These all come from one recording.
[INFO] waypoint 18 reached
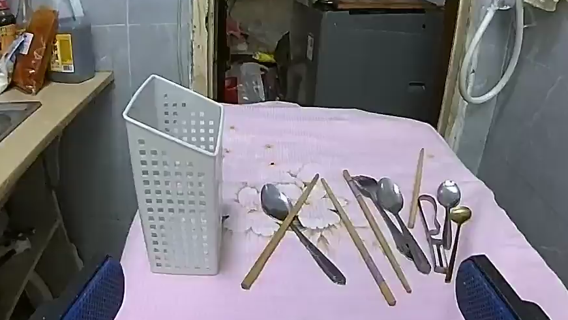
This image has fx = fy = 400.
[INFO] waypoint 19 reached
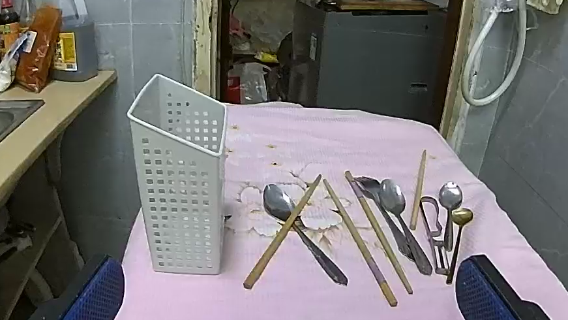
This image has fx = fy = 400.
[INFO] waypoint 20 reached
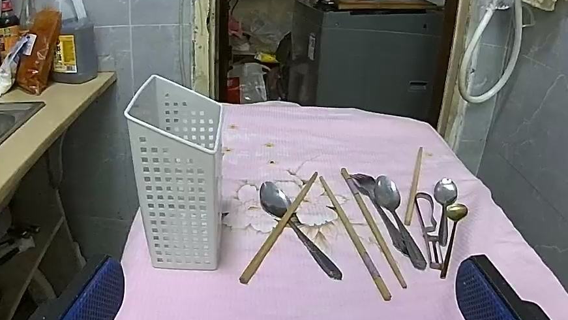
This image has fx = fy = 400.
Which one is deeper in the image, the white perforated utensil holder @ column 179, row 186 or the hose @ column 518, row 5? hose
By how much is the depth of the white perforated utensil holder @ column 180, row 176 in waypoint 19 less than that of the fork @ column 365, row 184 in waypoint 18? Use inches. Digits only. 8.1
